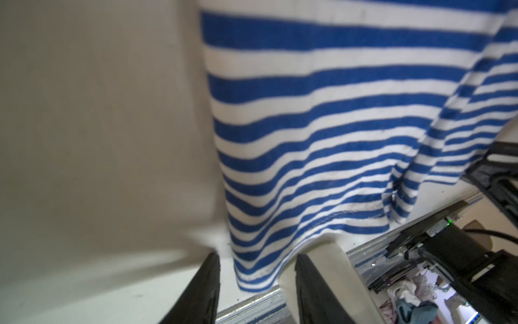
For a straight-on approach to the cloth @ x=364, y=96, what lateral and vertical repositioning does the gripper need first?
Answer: 33 mm right and 79 mm up
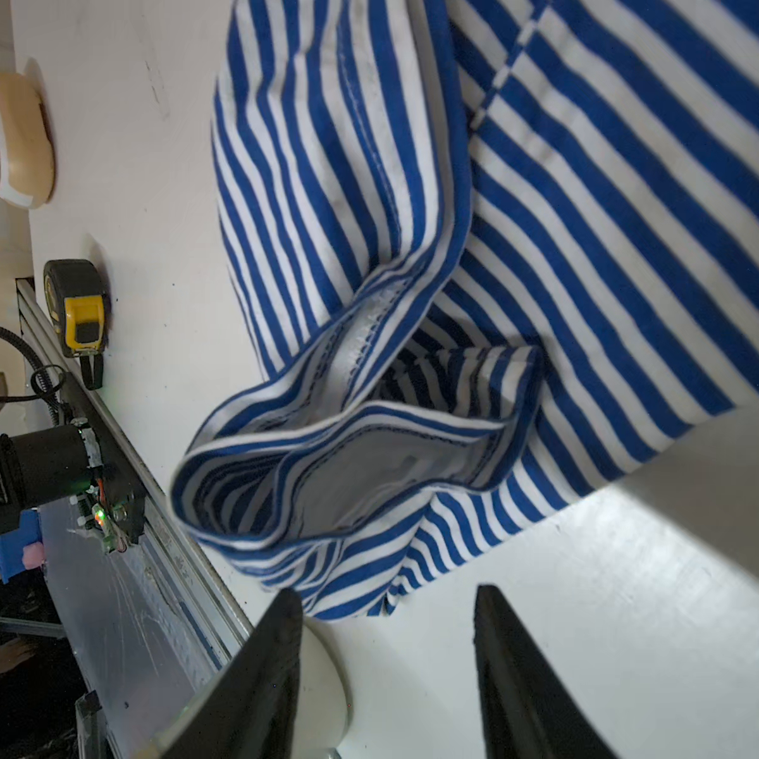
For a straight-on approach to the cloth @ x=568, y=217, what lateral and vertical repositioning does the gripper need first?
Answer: 45 mm right and 74 mm up
